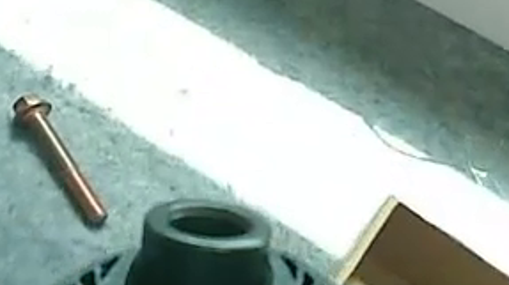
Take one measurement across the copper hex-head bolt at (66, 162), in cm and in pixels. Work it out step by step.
Actual size ≈ 7.5 cm
Edges: (21, 95), (105, 218)
Apparent size = √((105 − 21)² + (218 − 95)²) = 149 px
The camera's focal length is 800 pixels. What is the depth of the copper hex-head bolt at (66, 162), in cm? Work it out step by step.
Depth = focal length × actual size / apparent size = 800 × 7.5 / 149 = 40.3 cm
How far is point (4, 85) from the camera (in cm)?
41.8
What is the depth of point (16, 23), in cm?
44.5
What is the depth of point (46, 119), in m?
0.401
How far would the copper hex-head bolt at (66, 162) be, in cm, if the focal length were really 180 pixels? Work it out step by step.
Depth = focal length × actual size / apparent size = 180 × 7.5 / 149 = 9.1 cm
